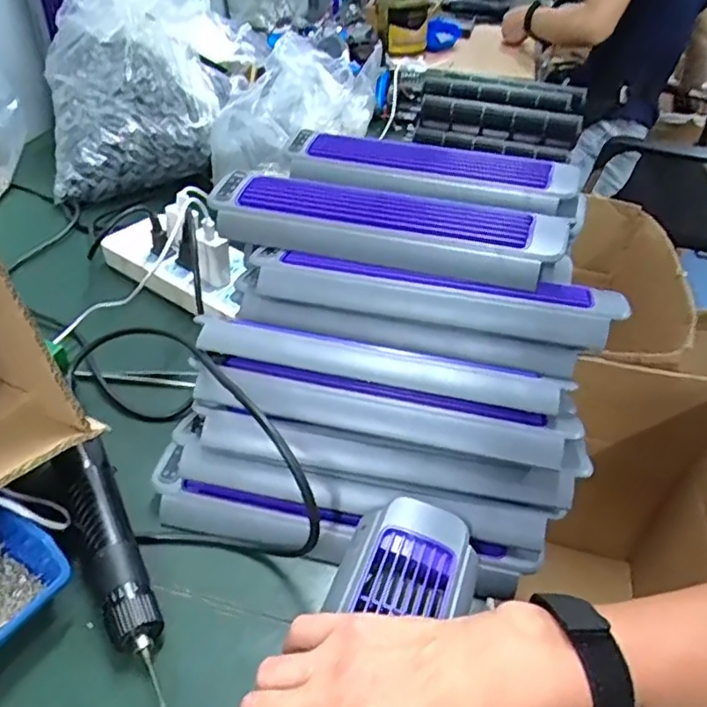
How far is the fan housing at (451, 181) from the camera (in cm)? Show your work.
Opposite edges: (289, 148), (578, 192)
Physical span ≈ 29.1 cm
Span in the image = sqrt((578 - 289)^2 + (192 - 148)^2) = 292 px
Focal length ≈ 610 px
Distance = focal length * physical span / span in the image = 610 * 29.1 / 292 = 60.8 cm
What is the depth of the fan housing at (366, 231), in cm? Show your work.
Opposite edges: (209, 203), (563, 256)
Physical span ≈ 29.3 cm
Span in the image = sqrt((563 - 209)^2 + (256 - 203)^2) = 358 px
Distance = focal length * physical span / span in the image = 610 * 29.3 / 358 = 49.9 cm
